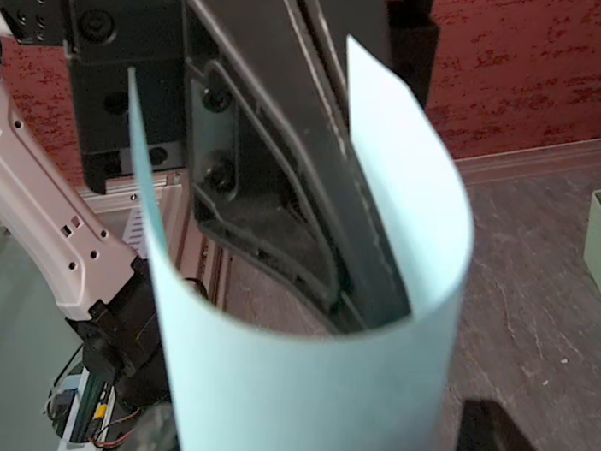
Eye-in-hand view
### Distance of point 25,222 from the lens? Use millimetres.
463 millimetres

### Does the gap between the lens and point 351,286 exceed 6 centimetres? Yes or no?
yes

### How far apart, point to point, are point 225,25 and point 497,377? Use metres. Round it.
0.52 metres

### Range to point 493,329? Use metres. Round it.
0.60 metres

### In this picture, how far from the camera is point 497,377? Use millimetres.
568 millimetres

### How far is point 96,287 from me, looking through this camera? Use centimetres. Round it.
50 centimetres

